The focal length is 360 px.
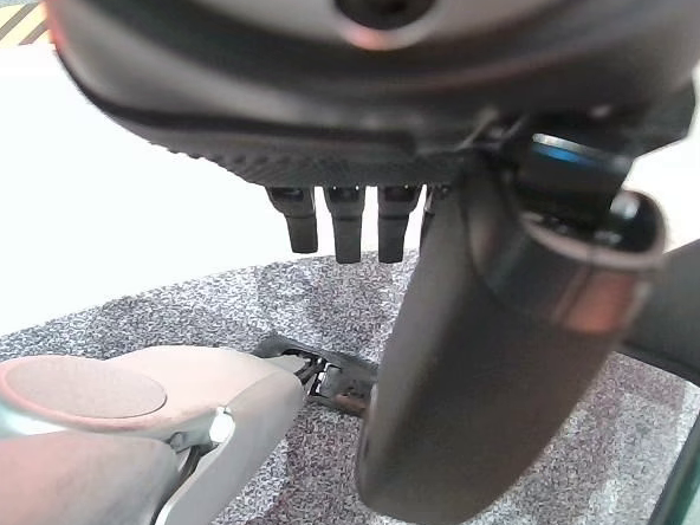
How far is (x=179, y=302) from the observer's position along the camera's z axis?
0.448m

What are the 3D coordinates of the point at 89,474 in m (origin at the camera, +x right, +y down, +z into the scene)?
(-0.080, 0.066, 0.115)

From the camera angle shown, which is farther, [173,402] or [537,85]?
[173,402]

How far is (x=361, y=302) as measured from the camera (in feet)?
1.501

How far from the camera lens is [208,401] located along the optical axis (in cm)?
18.5

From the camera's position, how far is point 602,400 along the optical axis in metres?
0.456

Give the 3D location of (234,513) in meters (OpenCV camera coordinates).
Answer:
(-0.129, 0.283, 0.409)

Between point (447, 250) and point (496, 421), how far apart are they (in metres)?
0.031

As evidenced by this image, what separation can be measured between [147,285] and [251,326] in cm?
13.2

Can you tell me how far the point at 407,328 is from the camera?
0.073 m

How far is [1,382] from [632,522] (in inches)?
24.96

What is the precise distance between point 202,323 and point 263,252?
0.110 metres

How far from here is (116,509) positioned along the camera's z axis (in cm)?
11.6

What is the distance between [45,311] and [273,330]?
0.845 ft

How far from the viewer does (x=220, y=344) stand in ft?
1.444

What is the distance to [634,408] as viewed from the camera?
454 mm

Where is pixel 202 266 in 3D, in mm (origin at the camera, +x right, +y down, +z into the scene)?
(-180, 5, 456)

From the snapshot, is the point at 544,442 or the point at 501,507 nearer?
the point at 544,442

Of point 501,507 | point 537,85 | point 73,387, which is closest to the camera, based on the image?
point 537,85

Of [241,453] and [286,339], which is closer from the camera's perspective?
[241,453]

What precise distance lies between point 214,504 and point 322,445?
0.280 meters

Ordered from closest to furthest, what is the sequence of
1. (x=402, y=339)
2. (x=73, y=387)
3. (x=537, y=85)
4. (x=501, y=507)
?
(x=537, y=85) → (x=402, y=339) → (x=73, y=387) → (x=501, y=507)

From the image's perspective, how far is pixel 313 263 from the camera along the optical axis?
18.24 inches
